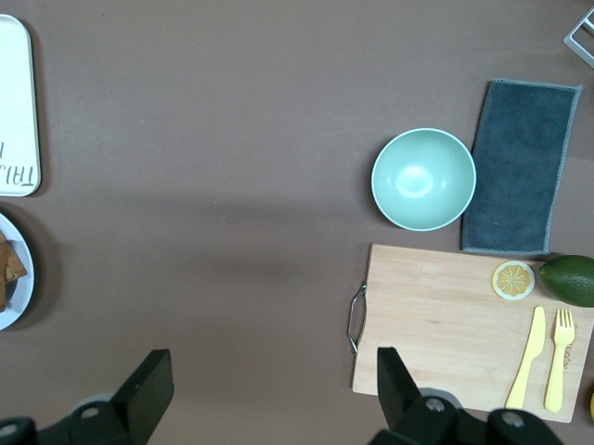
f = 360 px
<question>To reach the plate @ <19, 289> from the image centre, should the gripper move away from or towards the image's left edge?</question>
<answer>Towards</answer>
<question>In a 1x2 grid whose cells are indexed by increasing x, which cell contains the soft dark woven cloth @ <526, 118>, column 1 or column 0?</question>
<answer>Column 1</answer>
